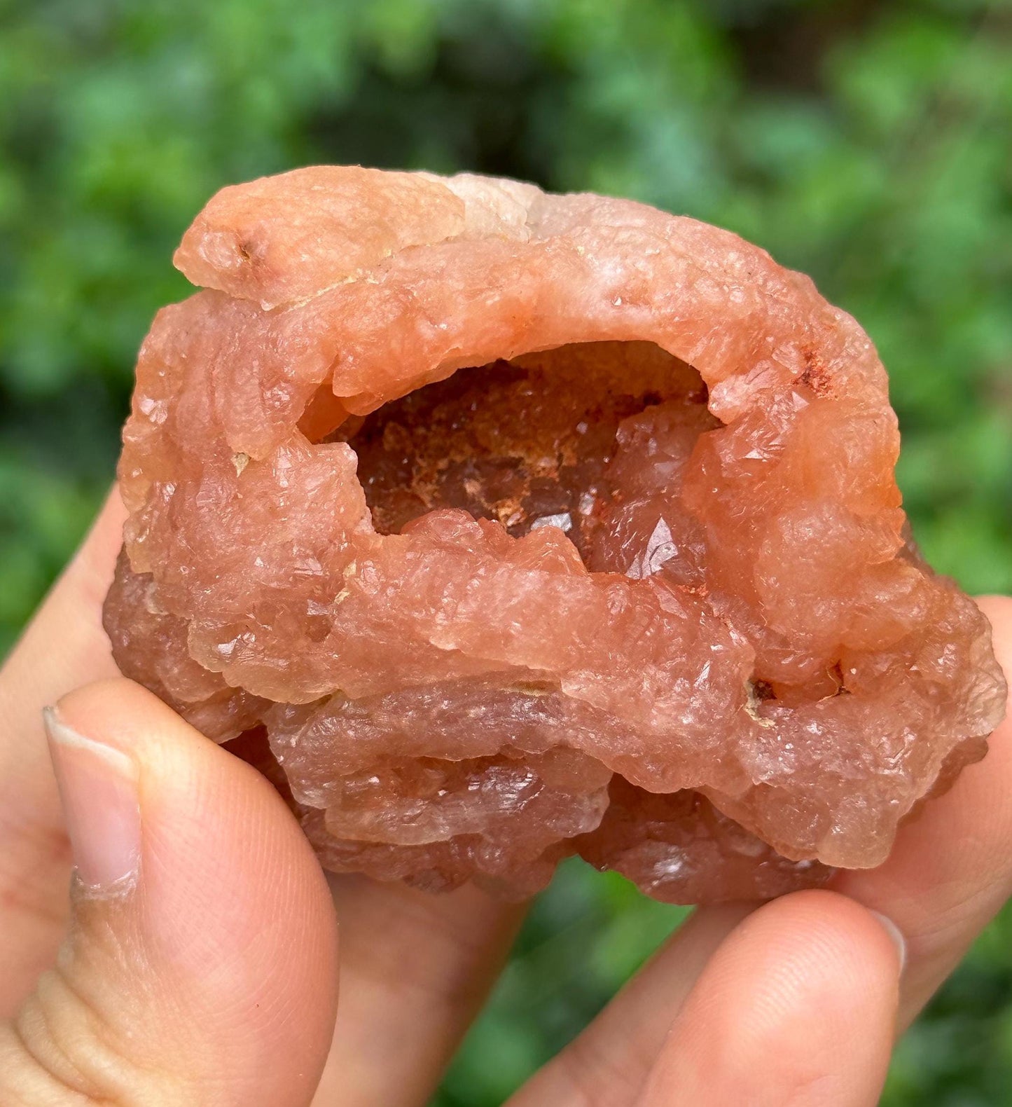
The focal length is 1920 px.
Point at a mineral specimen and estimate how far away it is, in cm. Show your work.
Position in the image: (536, 539)
Edges: (145, 347), (975, 759)
Span in pixels = √((975 − 145)² + (759 − 347)²) = 927 px
Real span ≈ 6.6 cm
Depth = focal length × real span / span in pixels = 1920 × 6.6 / 927 = 13.7 cm
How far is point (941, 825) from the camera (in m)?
0.153
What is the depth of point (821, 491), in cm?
13.5
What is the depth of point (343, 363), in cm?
13.5
